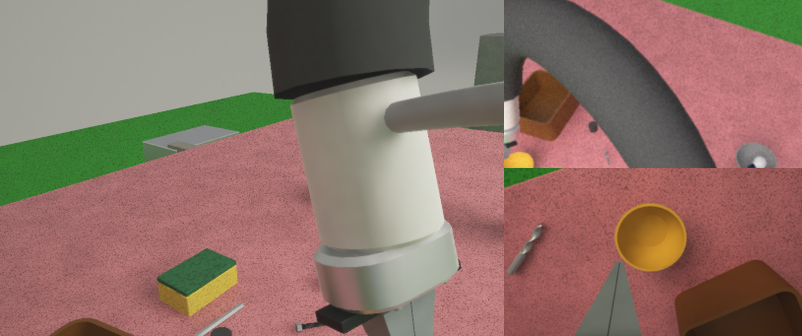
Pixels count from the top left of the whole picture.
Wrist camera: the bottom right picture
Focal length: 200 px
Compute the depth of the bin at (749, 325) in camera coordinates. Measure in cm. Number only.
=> 33.8
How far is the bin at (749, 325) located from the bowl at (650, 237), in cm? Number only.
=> 21.8
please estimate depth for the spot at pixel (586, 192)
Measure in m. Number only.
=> 0.257
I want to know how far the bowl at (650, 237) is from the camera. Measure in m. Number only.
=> 0.277
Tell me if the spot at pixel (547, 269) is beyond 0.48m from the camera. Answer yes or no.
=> No
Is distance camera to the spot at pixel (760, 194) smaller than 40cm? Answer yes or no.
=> Yes
